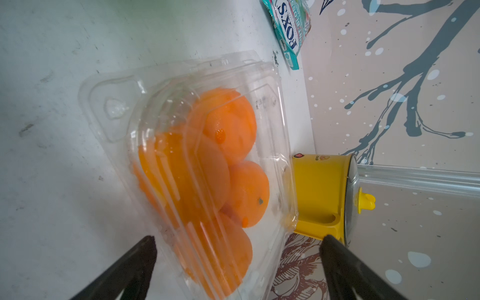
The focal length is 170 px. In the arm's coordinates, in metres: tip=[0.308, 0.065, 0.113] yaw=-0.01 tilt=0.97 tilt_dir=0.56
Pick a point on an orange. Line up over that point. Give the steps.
Orange: at (247, 202)
Spot straight below the gripper: (155, 204)
Gap right in the picture ≈ 0.067 m
Gap up in the picture ≈ -0.002 m
Picture right, in the arm's axes = (cos(yaw), sin(yaw)) = (cos(-0.01), sin(-0.01)) = (1.000, -0.010)
Picture up, in the arm's axes = (-sin(yaw), cos(yaw)) = (0.010, 1.000)
Move = gap right × picture right + gap up × picture up = 0.067 × (1.000, -0.010) + (-0.002) × (0.010, 1.000) = (0.067, -0.003) m
Goal = tip + move = (0.308, 0.065) + (0.067, -0.003) = (0.375, 0.062) m
Distance to move = √(0.067² + (-0.003)²) = 0.067 m
Lined up before moving (within 0.02 m)? 0.067 ≥ 0.02, so no
